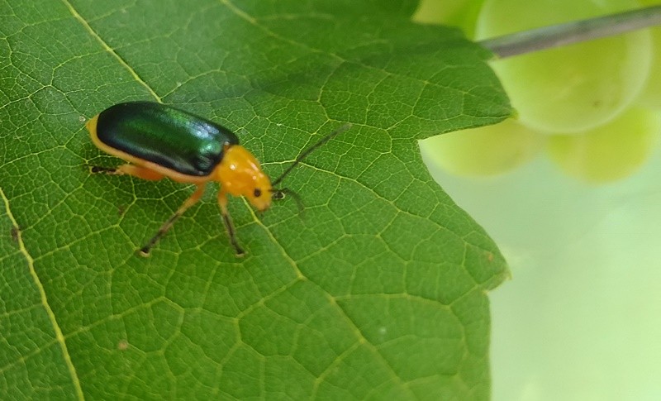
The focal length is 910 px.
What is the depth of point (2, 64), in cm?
6.4
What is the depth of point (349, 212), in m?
0.061
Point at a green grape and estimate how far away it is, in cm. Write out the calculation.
Position in the image: (482, 149)
Endpoints: (422, 155), (539, 143)
Span in pixels = sqrt((539 - 422)^2 + (155 - 143)^2) = 118 px
Physical span ≈ 1.1 cm
Distance from the camera = focal length * physical span / span in pixels = 910 * 1.1 / 118 = 8.5 cm
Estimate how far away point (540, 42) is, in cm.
7.1
